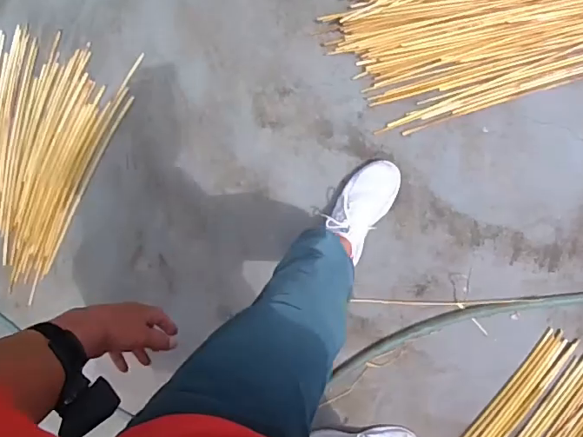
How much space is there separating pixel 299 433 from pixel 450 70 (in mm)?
778

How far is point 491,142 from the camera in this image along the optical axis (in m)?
1.04

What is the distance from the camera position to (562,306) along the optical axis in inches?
41.66

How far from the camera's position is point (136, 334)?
1.777 feet

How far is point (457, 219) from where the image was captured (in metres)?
1.08

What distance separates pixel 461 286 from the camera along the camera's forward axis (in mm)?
1093

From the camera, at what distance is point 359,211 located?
1045 mm

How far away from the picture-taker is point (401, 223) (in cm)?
110.0

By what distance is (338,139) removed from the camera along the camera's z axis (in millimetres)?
1099

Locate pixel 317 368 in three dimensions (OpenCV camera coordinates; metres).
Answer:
(0.023, 0.175, 0.619)

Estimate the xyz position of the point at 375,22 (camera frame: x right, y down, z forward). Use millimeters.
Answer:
(154, -393, 1018)

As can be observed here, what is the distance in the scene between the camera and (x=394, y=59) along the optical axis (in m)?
1.04

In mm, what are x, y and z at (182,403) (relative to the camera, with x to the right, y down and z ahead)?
(-123, 185, 523)
